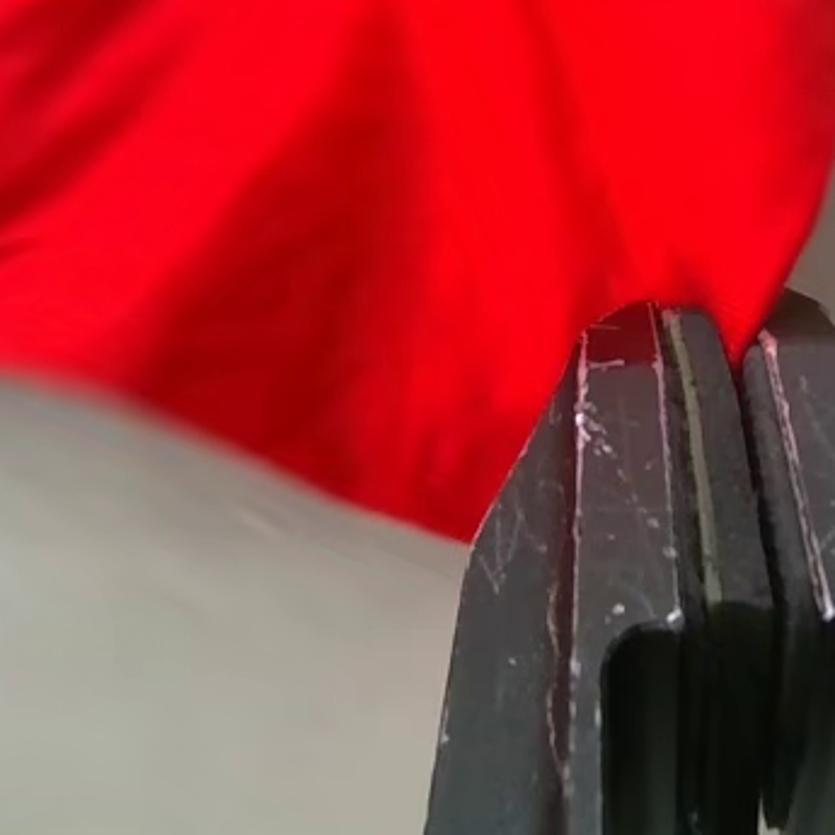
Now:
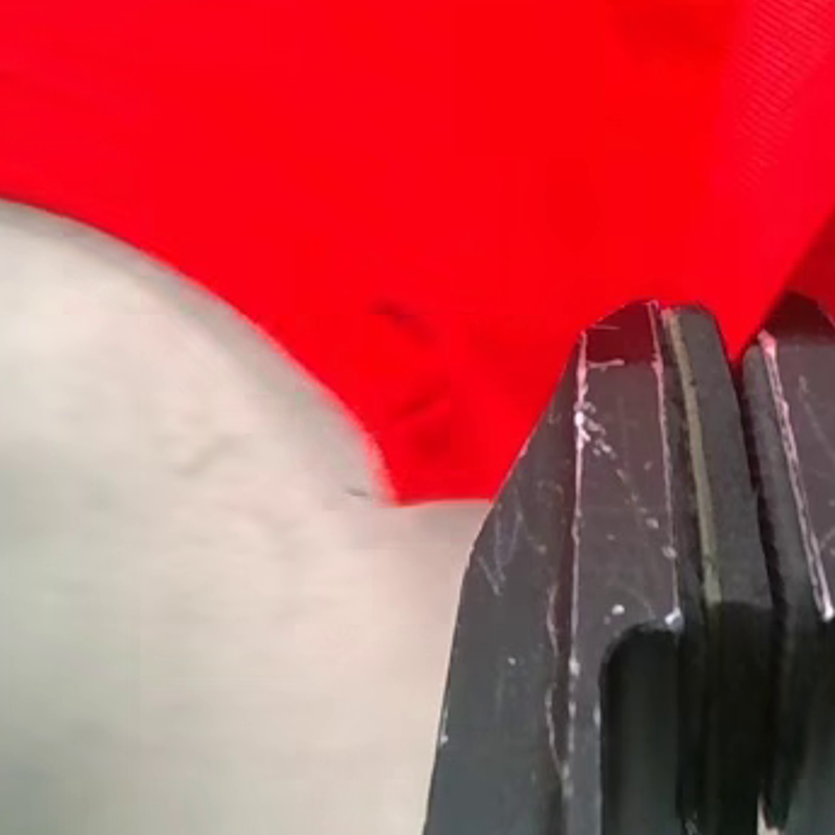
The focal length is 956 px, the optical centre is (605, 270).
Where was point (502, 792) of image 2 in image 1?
on the gripper
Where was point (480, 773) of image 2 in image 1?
on the gripper
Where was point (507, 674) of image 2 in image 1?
on the gripper
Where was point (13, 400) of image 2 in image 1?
out of view
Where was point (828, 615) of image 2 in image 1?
on the gripper
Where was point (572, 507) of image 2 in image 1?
on the gripper
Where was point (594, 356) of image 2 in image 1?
on the gripper
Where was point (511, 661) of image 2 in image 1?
on the gripper
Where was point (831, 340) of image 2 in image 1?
on the gripper
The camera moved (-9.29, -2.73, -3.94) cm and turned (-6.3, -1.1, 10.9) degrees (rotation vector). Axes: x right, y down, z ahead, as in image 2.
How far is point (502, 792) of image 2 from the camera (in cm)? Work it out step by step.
Same point in image 1: it moves with the camera, so can't triangulate
Depth by eye ≈ 5.1 cm
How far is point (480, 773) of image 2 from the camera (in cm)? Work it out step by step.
Same point in image 1: it moves with the camera, so can't triangulate
Depth by eye ≈ 5.2 cm
